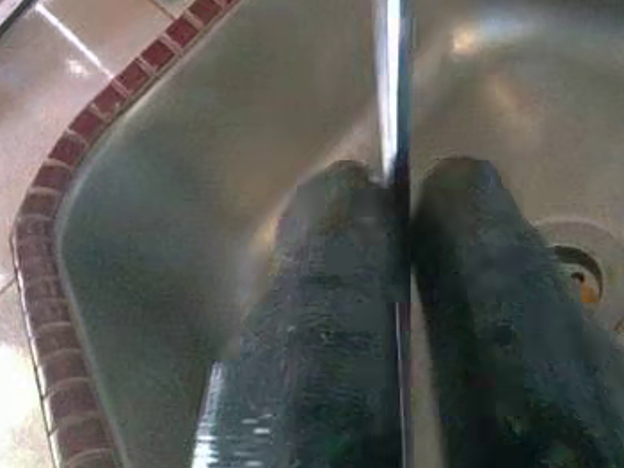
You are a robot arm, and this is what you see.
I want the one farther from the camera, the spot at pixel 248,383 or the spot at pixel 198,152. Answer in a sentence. The spot at pixel 198,152 is more distant.
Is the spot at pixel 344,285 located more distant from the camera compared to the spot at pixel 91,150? No
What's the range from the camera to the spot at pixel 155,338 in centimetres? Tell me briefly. About 36.9 cm from the camera.
